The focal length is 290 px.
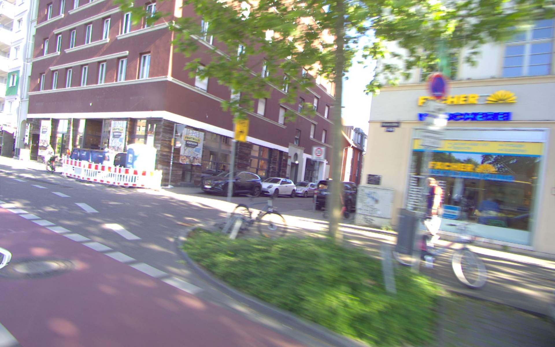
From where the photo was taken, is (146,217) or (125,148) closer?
(146,217)

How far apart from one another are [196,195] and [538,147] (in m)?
15.2

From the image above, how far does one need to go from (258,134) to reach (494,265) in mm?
20447

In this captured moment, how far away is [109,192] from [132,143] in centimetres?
619

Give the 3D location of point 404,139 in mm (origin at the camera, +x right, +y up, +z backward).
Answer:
(4425, 1416, -10035)

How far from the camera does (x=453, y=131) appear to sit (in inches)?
363

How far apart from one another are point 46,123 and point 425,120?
3142 cm

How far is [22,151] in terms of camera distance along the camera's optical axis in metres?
27.1

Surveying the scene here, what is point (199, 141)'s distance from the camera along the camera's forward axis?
19.2 meters

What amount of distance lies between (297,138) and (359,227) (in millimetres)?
22462

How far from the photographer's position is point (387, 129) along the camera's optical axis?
1034 centimetres

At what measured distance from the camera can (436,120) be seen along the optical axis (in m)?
4.54

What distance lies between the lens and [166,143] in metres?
17.1

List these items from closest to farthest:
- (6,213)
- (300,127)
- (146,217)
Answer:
(6,213) → (146,217) → (300,127)

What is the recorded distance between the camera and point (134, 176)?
15.2 m

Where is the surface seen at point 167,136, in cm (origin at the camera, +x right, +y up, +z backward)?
(-667, 259, -1716)

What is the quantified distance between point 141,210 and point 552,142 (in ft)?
40.3

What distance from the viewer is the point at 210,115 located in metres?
19.9

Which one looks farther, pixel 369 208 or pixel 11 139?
pixel 11 139

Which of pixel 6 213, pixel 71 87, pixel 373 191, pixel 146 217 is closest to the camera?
pixel 6 213

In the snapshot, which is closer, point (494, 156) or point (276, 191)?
point (494, 156)

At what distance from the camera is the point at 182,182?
18.8 metres

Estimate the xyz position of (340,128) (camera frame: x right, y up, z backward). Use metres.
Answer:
(1.01, 0.83, -4.69)
